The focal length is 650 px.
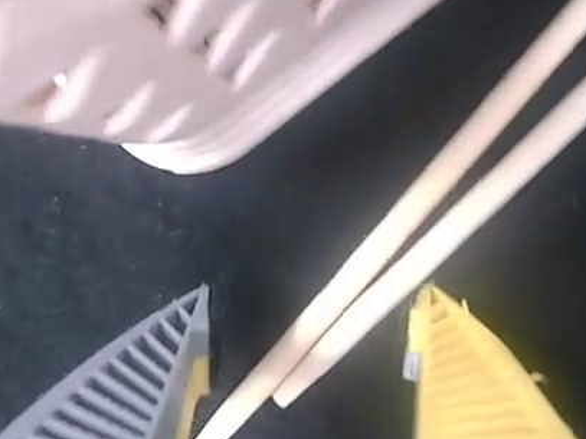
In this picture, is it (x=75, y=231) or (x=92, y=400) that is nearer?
(x=92, y=400)

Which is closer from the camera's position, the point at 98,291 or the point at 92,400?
the point at 92,400

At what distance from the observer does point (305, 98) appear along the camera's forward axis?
0.379 feet

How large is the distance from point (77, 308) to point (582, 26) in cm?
10.7

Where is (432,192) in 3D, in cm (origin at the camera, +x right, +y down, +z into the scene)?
(2.5, -0.5, 11.8)

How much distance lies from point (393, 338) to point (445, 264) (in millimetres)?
17

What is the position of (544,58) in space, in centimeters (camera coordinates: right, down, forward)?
(4.4, -2.8, 11.4)

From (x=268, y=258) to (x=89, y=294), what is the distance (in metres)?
0.037

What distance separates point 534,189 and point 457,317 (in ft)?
0.088

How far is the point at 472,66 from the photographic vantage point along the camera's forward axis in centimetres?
11.6

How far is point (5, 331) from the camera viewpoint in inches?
5.20

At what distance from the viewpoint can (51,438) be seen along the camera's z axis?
0.087 m

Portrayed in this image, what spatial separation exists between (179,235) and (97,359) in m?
0.031

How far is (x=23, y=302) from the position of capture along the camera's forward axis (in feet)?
0.430

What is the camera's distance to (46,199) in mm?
129

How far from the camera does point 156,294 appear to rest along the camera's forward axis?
0.127 m

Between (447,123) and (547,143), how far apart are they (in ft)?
0.057

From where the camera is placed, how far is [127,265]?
127 mm

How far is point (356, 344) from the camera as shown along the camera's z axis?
12.3cm

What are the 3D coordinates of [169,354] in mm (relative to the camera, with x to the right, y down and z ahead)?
(-20, 22, 107)
